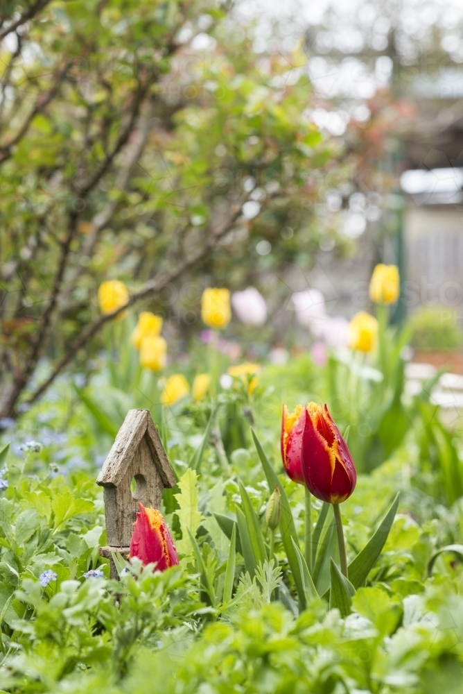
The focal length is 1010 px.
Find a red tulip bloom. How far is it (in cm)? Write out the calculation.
Position in the image: (326, 457)
Edges: (312, 402), (337, 503)
Size in the image = √((337 - 312)² + (503 - 402)²) = 104 px
Real size ≈ 6.9 cm
Distance = focal length × real size / size in the image = 1010 × 6.9 / 104 = 67.0 cm
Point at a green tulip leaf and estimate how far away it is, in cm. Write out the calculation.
Position in the image: (284, 520)
Edges: (252, 429), (303, 602)
Size in the image = √((303 - 252)² + (602 - 429)²) = 180 px
Real size ≈ 13.0 cm
Distance = focal length × real size / size in the image = 1010 × 13.0 / 180 = 72.9 cm
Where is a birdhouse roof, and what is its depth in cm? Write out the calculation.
Position in the image: (129, 448)
Edges: (107, 486), (153, 422)
Size in the image = √((153 - 107)² + (486 - 422)²) = 79 px
Real size ≈ 5.3 cm
Distance = focal length × real size / size in the image = 1010 × 5.3 / 79 = 67.8 cm
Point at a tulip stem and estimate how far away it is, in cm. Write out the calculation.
Position in the image: (308, 529)
Edges: (306, 487), (310, 574)
Size in the image = √((310 - 306)² + (574 - 487)²) = 87 px
Real size ≈ 6.5 cm
Distance = focal length × real size / size in the image = 1010 × 6.5 / 87 = 75.5 cm
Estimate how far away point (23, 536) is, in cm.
70.9
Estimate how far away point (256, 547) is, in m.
0.720
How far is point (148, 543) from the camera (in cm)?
64.2
